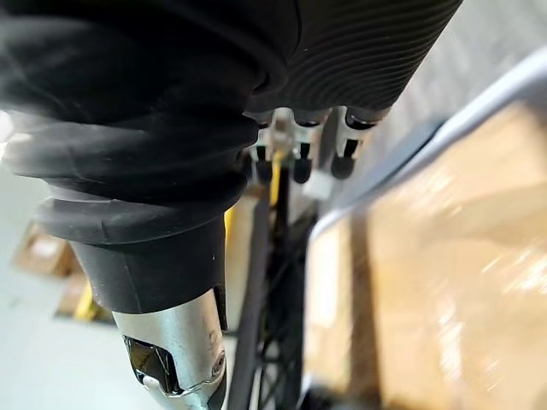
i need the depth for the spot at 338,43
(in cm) Around 6.9 cm.
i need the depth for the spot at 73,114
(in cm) Around 4.5 cm.
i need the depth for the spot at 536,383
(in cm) Around 10.7 cm.
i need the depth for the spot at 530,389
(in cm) Around 10.7 cm.
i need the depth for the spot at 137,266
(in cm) Around 7.0 cm.
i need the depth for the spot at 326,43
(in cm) Around 6.9 cm.
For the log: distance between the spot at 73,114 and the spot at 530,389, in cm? Around 18.6 cm.
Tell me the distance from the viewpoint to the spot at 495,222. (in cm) Around 14.1 cm.
